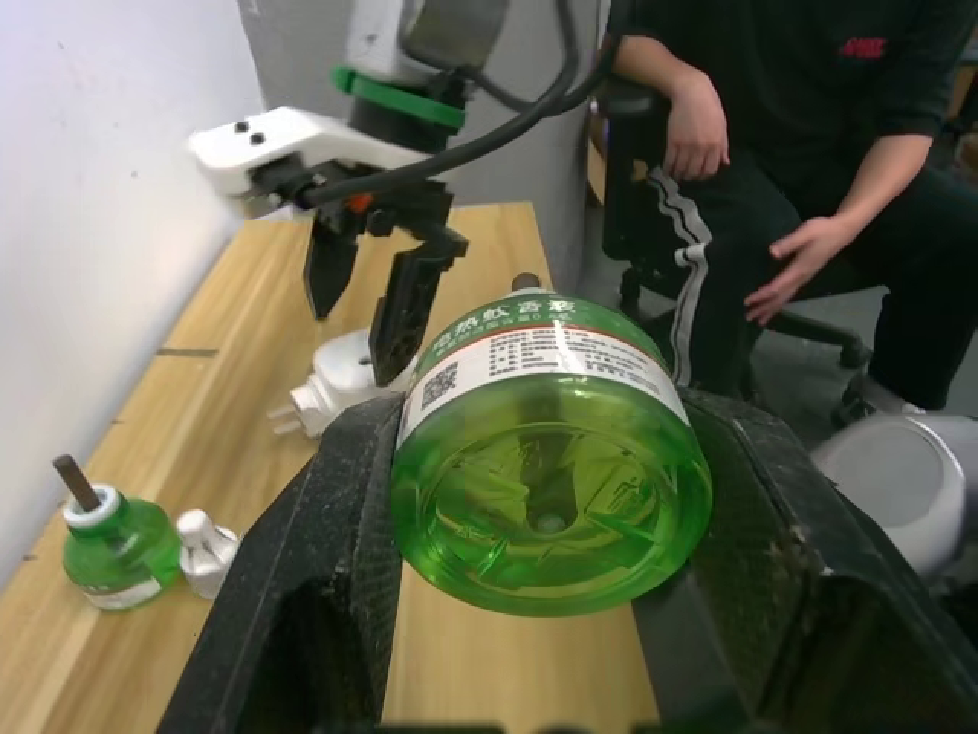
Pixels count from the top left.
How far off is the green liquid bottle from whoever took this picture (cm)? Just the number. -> 7.4
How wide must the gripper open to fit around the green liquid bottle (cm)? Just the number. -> 4.0
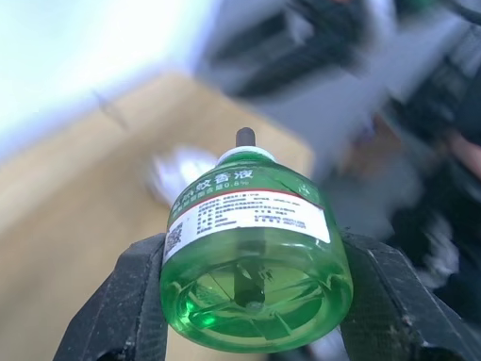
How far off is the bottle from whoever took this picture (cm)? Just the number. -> 6.8
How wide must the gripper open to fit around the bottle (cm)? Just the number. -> 4.6
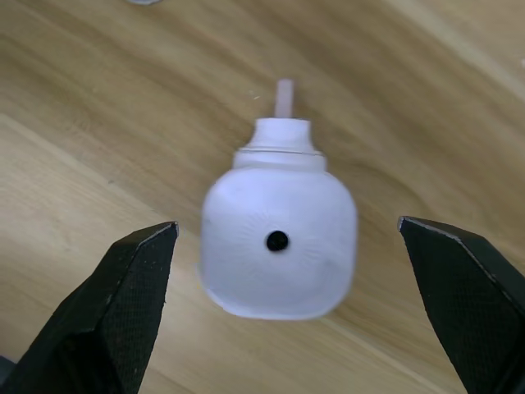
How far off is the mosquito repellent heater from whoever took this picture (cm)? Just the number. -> 10.5
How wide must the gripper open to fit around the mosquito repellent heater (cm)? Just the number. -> 5.0
